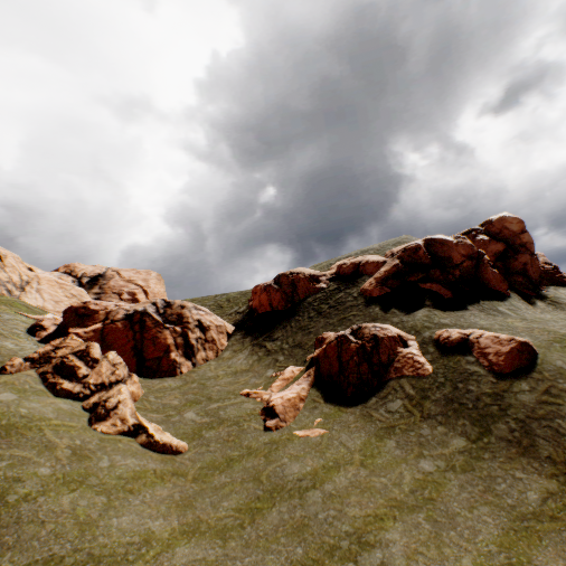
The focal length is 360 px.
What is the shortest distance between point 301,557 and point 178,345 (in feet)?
62.5

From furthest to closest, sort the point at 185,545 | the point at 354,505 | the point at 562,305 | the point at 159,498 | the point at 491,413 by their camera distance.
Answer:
the point at 562,305 → the point at 491,413 → the point at 159,498 → the point at 354,505 → the point at 185,545

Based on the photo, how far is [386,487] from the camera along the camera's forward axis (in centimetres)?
1335

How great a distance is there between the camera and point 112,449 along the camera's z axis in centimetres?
1584

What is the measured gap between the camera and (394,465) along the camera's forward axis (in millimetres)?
14352

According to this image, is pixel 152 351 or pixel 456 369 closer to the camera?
pixel 456 369

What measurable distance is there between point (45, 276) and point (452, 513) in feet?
187

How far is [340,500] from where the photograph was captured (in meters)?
13.0

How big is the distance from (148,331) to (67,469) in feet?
45.4

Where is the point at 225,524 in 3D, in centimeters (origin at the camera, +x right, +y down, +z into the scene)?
(-194, 838, 1260)

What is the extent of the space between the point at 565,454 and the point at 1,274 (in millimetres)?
57800

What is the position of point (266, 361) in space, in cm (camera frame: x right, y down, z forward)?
(-108, 582, 2637)

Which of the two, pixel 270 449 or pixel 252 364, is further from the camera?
pixel 252 364

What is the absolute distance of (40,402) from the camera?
1765cm

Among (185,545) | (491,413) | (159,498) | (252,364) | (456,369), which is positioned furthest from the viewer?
(252,364)

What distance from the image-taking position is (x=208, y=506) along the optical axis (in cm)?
1348

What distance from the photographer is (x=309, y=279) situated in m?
33.7

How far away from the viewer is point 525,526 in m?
10.8

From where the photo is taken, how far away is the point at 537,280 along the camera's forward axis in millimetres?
33661

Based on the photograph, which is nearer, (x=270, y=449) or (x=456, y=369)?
(x=270, y=449)

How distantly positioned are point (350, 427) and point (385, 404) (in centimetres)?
235

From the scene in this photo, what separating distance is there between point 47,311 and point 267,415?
39.4m

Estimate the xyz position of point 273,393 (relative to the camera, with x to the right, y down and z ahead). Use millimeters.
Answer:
(-489, 6717, 21788)
